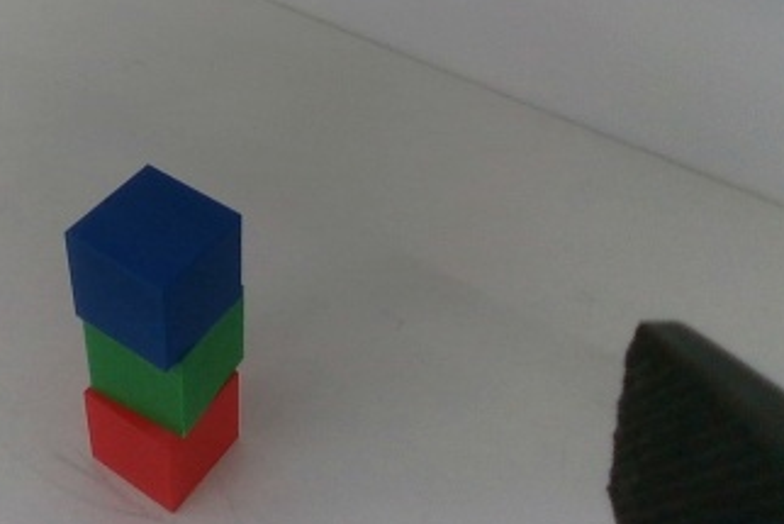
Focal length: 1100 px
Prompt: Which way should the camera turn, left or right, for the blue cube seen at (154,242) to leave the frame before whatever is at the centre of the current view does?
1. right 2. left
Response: 1

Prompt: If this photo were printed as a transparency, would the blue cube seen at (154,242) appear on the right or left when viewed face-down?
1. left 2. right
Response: 2

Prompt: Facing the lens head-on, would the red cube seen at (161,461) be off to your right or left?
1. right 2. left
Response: 1

